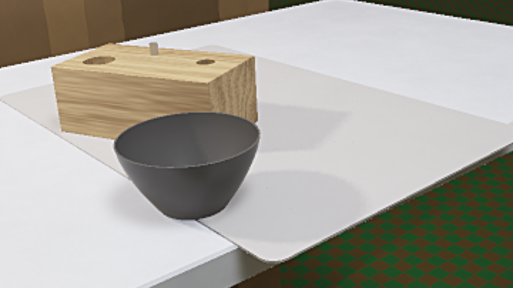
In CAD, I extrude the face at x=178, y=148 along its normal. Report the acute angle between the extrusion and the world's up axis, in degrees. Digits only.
62
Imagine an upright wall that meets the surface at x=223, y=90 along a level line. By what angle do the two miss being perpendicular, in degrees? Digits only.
90
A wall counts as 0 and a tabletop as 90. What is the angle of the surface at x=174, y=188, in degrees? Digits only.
24
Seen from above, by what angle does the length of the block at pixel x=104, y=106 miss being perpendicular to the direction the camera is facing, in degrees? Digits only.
26
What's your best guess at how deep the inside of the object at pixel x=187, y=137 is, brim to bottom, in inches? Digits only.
1.8
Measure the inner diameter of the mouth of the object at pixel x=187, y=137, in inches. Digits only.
3.6
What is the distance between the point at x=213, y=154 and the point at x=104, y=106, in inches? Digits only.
5.2
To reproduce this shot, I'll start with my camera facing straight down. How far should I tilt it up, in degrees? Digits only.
67
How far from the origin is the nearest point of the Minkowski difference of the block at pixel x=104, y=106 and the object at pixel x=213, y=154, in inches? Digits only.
1.3
